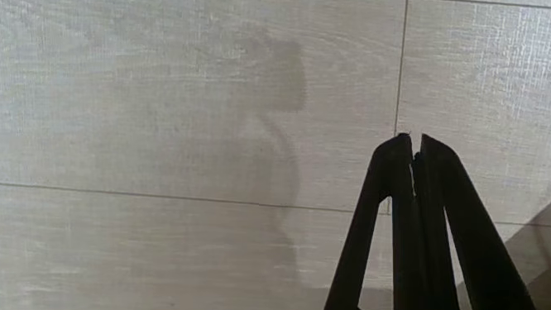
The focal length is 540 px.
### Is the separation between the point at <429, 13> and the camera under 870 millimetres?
yes

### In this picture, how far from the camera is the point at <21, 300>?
I'd say 601 millimetres.

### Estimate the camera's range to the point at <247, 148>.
Close to 510 millimetres.

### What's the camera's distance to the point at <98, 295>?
About 582 millimetres.

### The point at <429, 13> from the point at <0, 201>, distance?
Close to 446 millimetres.

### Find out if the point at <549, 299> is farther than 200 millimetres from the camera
yes

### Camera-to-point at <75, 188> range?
Depth: 555 millimetres.

